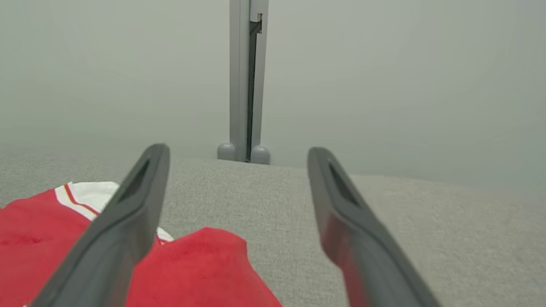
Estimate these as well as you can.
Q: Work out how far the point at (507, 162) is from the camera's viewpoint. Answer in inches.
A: About 26.5 in
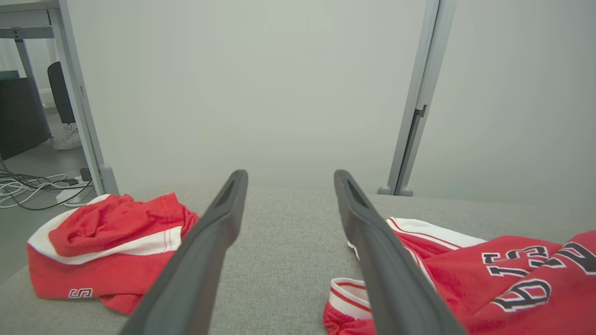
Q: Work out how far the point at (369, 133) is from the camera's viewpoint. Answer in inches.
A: About 26.5 in
